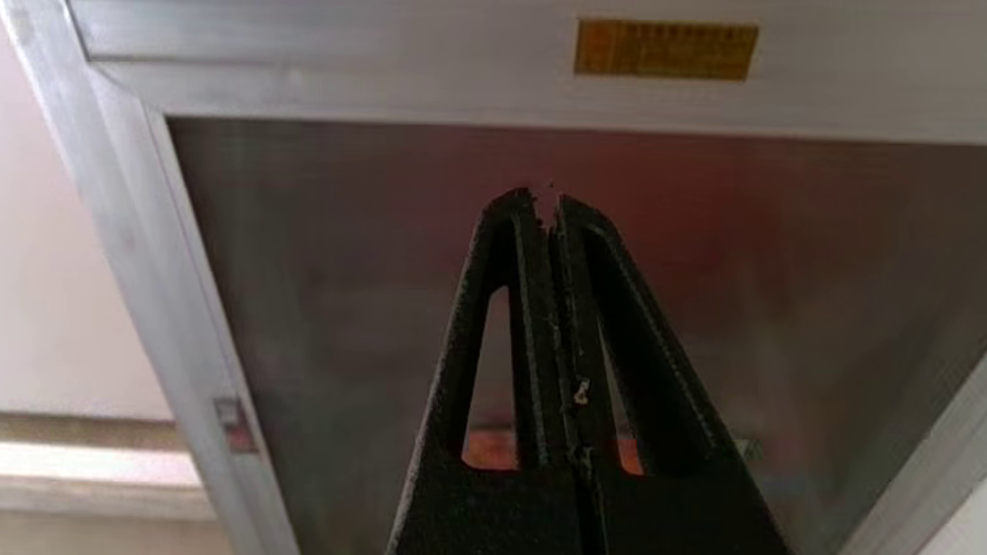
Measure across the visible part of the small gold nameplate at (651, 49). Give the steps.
Physical size ≈ 9.3 cm
Edges: (576, 47), (754, 53)
Size in the image = √((754 − 576)² + (53 − 47)²) = 178 px
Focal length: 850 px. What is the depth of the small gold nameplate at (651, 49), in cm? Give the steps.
Distance = focal length × physical size ÷ size in the image = 850 × 9.3 ÷ 178 = 44.4 cm
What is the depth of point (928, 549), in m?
0.85
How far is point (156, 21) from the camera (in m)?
0.45
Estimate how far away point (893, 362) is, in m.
0.63
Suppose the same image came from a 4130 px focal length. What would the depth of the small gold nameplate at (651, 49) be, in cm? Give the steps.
Distance = focal length × physical size ÷ size in the image = 4130 × 9.3 ÷ 178 = 215.8 cm
